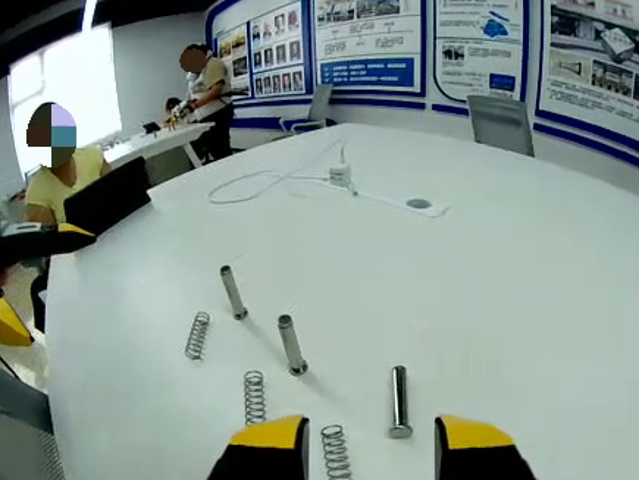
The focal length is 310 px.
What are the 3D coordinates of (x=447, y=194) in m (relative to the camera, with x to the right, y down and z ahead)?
(0.229, -0.087, 0.526)

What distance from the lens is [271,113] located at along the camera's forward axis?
351.0 cm

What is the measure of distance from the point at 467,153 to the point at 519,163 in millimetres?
154

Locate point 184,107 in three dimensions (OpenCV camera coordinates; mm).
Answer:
(-1120, -1072, 2171)

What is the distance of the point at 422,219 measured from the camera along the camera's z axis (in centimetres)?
44.7

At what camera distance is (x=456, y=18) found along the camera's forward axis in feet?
5.192

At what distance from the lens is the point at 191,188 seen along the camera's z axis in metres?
0.726

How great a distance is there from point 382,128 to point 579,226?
0.864 metres

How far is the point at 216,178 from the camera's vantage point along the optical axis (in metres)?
0.759

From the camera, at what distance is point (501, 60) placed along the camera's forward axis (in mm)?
1510

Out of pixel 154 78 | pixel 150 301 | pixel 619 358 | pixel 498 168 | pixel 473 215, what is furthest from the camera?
pixel 154 78

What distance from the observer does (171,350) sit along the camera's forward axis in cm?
27.3

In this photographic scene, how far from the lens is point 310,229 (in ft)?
1.490

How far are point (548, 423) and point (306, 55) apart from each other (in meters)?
3.271

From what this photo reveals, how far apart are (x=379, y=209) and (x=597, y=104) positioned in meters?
1.827

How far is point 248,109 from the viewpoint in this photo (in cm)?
381.4

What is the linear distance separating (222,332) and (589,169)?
213.1 cm

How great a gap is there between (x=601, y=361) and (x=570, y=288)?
0.115 metres

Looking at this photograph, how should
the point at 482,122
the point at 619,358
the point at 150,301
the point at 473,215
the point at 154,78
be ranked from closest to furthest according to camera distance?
the point at 619,358 < the point at 150,301 < the point at 473,215 < the point at 482,122 < the point at 154,78

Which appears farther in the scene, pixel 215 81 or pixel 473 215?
pixel 215 81

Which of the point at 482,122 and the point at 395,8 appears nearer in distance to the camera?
the point at 482,122

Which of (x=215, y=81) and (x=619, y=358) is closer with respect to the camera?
(x=619, y=358)

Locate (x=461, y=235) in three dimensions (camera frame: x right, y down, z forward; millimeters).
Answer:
(196, -9, 397)
